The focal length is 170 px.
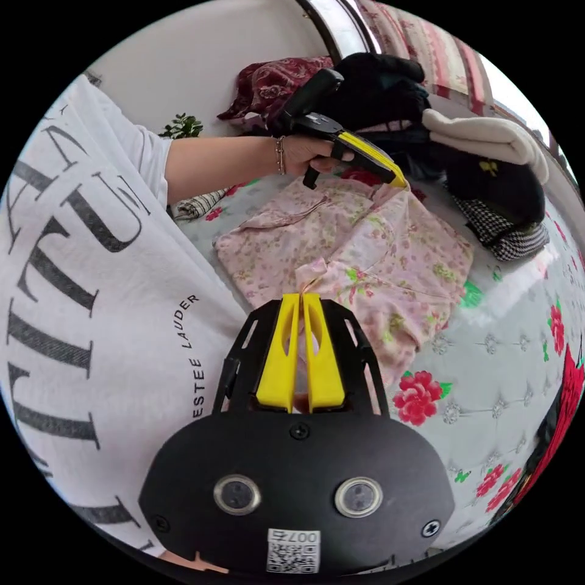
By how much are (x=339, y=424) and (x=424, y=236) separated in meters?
0.371

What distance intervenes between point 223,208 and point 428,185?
694 mm

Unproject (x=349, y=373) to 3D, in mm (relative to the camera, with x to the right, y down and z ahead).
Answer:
(23, 32, 66)

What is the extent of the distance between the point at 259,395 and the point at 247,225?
43.8 cm

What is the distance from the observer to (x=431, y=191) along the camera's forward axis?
1.109 ft

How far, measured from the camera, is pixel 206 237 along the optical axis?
49.4 centimetres

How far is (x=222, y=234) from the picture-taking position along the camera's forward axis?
1.549 ft

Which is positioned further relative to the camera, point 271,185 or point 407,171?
point 271,185

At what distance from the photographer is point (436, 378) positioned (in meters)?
0.180

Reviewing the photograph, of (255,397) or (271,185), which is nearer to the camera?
(255,397)

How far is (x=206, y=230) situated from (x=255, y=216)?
23.0cm

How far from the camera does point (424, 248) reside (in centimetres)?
26.0

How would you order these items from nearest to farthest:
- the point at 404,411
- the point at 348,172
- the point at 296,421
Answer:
1. the point at 296,421
2. the point at 404,411
3. the point at 348,172

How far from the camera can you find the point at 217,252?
41.4cm

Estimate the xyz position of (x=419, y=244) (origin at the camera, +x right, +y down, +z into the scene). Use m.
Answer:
(0.238, -0.102, 0.265)

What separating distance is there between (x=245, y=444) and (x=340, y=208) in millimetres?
422

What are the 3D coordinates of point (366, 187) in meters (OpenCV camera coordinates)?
(0.189, -0.290, 0.371)

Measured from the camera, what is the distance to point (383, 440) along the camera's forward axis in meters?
0.038

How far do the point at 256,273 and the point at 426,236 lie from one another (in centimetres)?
36.4

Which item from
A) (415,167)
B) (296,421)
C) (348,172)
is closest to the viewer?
(296,421)

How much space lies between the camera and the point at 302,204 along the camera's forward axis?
40.4 centimetres

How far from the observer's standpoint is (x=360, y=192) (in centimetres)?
37.4
